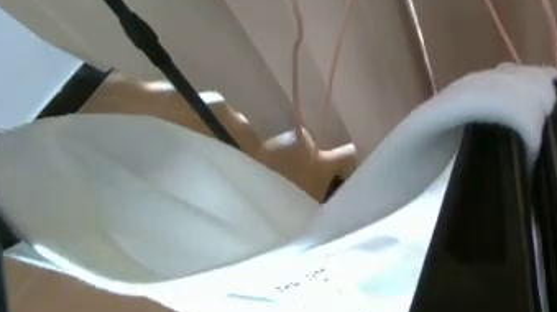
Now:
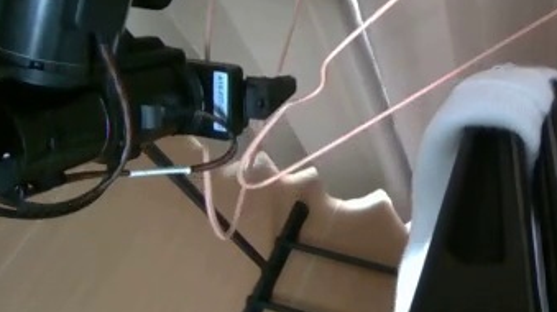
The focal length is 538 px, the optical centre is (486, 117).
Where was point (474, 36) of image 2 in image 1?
[516, 0]
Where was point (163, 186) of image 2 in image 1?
hidden
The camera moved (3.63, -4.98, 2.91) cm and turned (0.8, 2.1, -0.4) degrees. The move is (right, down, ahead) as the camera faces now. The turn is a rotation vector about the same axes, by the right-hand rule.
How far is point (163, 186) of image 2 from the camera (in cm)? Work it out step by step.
Match in image 1: hidden, so can't triangulate
Depth: about 156.4 cm
